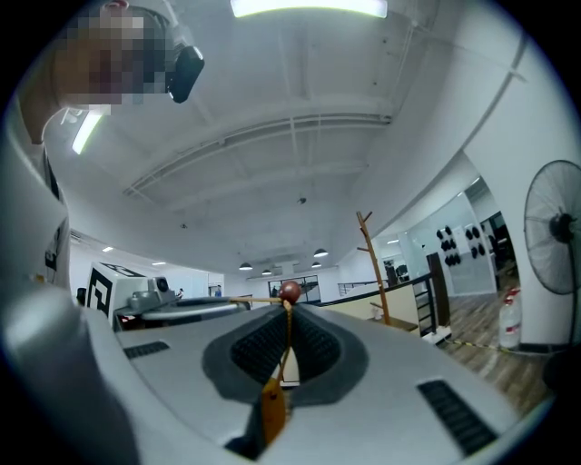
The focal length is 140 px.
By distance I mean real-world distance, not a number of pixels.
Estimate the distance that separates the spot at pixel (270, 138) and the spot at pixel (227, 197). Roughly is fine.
6 ft
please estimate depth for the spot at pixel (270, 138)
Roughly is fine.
7 ft
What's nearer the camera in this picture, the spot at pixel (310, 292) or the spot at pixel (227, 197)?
The spot at pixel (227, 197)
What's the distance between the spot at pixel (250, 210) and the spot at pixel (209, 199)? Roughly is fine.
4 ft
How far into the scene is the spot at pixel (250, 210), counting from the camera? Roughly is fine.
13 ft
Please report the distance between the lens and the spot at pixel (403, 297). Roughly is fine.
4 ft
